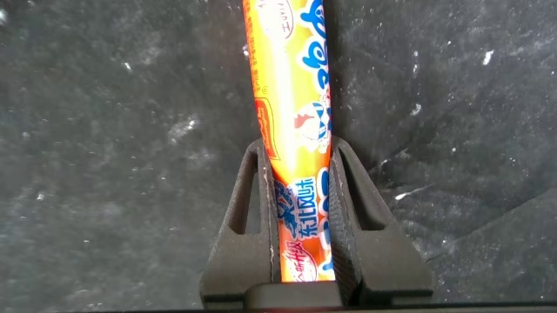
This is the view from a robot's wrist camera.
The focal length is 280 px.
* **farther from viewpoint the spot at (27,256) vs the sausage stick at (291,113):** The spot at (27,256).
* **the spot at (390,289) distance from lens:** 0.06 m.
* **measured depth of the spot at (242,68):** 0.12 m.
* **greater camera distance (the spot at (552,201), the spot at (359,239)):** The spot at (552,201).
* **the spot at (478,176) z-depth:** 0.12 m.
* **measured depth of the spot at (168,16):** 0.11 m.
